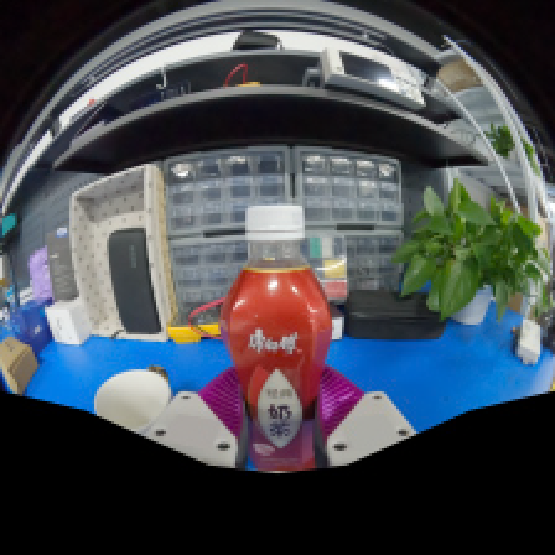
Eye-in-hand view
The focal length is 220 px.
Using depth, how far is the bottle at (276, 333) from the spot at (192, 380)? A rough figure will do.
27 cm
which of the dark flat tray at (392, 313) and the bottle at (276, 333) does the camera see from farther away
the dark flat tray
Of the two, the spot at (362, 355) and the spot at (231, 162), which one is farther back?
the spot at (231, 162)
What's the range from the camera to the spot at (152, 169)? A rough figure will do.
31 cm
